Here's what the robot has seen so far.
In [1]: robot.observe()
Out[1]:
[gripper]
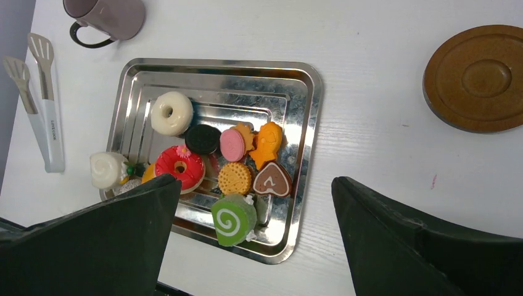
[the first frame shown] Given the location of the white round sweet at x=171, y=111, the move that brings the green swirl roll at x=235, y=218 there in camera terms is 10.4 cm to the left, 14.0 cm up and 8.2 cm forward.
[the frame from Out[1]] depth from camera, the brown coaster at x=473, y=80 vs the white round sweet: closer
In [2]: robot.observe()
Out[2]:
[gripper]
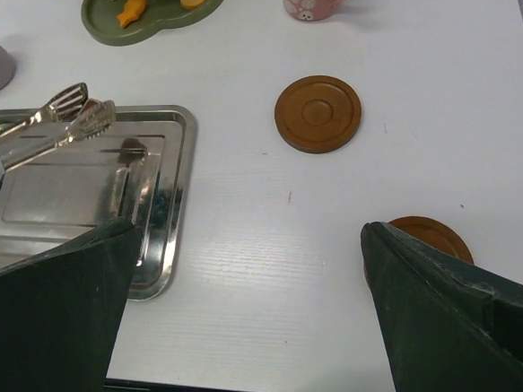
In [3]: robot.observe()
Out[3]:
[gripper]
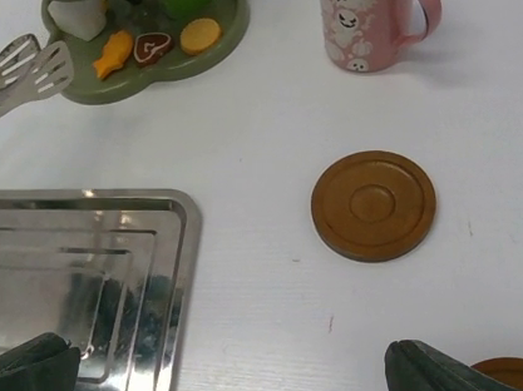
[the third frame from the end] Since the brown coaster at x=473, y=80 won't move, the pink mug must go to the right in the image to meet it.
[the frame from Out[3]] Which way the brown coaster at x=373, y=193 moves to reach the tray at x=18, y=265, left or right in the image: left.
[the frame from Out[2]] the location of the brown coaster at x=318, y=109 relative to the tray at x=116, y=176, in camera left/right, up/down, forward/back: 26.4 cm to the right, 8.5 cm up and 2.1 cm back
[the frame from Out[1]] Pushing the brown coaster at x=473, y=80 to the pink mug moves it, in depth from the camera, farther
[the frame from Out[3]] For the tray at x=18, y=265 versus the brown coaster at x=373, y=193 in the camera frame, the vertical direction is down.
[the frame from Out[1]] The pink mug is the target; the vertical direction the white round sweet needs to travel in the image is up.
